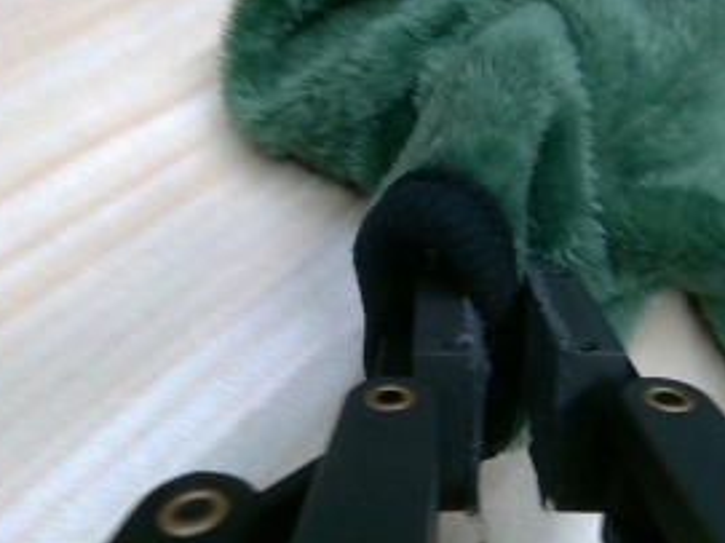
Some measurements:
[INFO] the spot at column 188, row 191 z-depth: 0.133m
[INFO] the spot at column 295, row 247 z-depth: 0.127m
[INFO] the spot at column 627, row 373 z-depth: 0.068m
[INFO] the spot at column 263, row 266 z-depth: 0.125m
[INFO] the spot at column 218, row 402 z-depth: 0.111m
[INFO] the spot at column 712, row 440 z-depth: 0.057m
